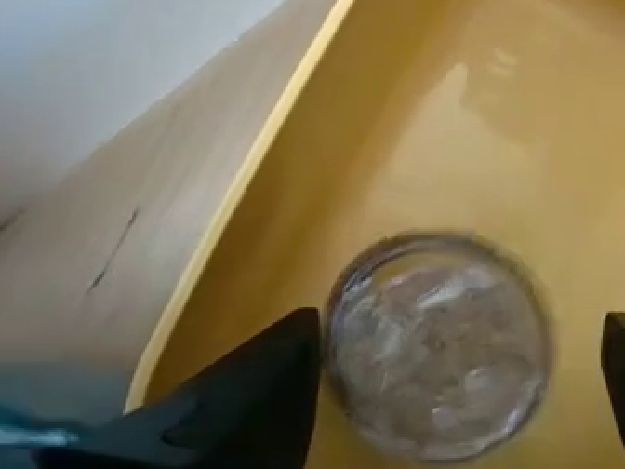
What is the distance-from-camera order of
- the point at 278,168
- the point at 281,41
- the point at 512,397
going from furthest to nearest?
1. the point at 281,41
2. the point at 512,397
3. the point at 278,168

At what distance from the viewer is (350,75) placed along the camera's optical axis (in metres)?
0.112

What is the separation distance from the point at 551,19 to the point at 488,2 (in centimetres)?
1.7

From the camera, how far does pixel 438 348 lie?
0.135 m

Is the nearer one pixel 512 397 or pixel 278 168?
pixel 278 168

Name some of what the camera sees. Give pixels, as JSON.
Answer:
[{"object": "small clear spice jar", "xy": [439, 345]}]

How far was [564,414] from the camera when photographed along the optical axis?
14.4cm

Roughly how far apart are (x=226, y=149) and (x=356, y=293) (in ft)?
0.160

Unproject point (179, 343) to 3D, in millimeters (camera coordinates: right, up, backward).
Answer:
(-21, -17, -100)

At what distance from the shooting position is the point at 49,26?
6.18 inches

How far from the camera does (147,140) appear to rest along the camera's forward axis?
155mm

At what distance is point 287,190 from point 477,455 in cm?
7.7

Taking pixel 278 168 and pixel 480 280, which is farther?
pixel 480 280

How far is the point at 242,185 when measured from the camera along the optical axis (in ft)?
0.303

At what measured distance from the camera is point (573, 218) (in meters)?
0.146

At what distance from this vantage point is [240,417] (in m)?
0.069

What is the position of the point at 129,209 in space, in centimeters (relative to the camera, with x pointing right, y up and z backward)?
(-4.4, 0.6, -15.4)

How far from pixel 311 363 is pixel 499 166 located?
0.260 feet
